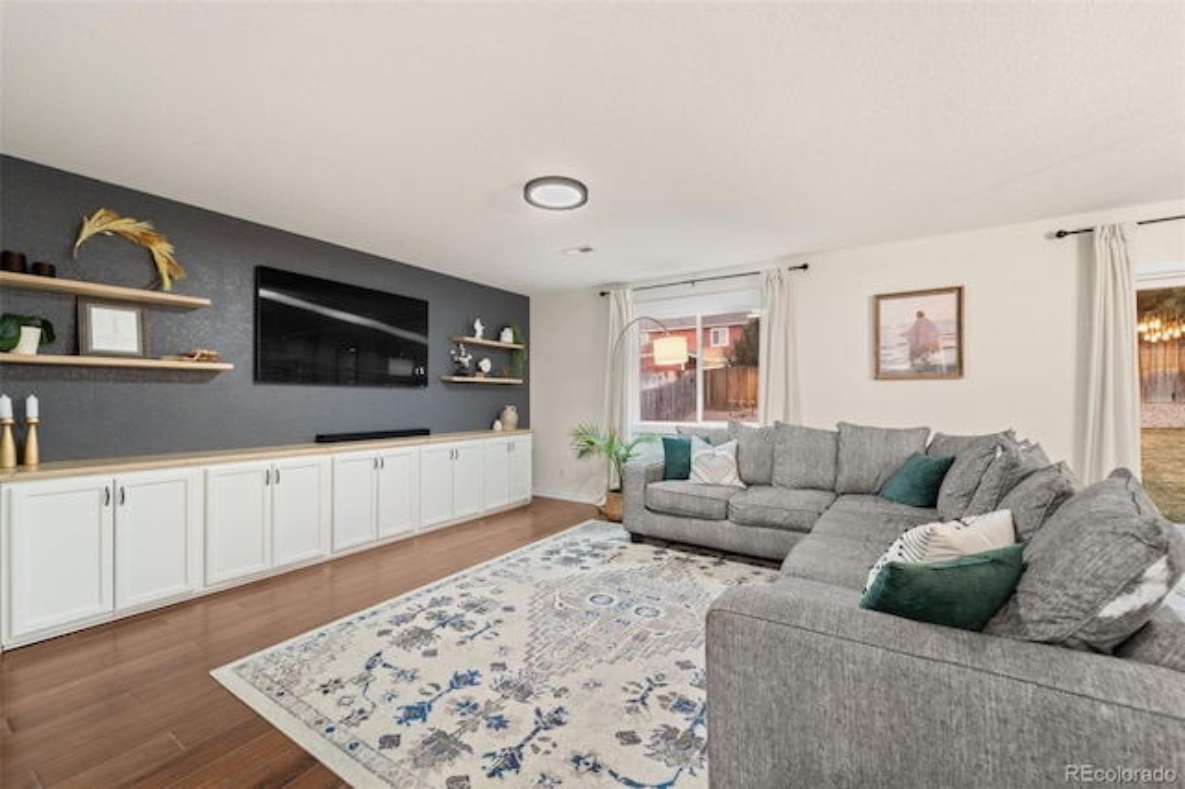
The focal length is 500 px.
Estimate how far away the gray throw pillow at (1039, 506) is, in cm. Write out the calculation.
Opposite edges: (1075, 477), (1016, 537)
Actual size ≈ 27.3 cm
Size in the image = √((1075 − 1016)² + (537 − 477)²) = 84 px
Distance from the camera = focal length × actual size ÷ size in the image = 500 × 27.3 ÷ 84 = 162.5 cm
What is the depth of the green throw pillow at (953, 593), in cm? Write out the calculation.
Opposite edges: (860, 605), (1018, 583)
Actual size ≈ 36.3 cm
Size in the image = √((1018 − 860)² + (605 − 583)²) = 160 px
Distance from the camera = focal length × actual size ÷ size in the image = 500 × 36.3 ÷ 160 = 113.4 cm
